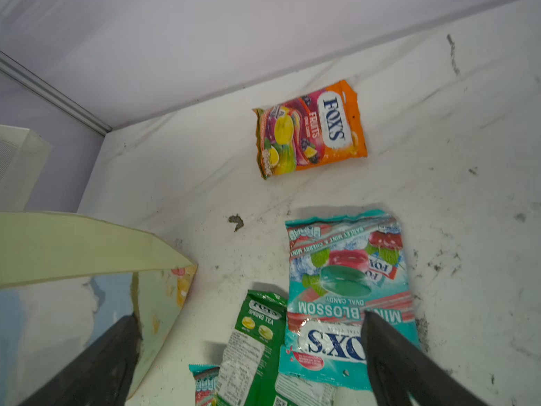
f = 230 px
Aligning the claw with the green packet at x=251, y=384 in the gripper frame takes 0.01 m to the right and 0.19 m down.
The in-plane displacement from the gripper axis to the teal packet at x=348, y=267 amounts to 0.12 m to the right and 0.10 m down.
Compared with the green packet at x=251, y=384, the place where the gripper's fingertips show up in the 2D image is higher.
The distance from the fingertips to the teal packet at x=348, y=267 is 0.21 m.
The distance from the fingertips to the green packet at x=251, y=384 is 0.20 m.
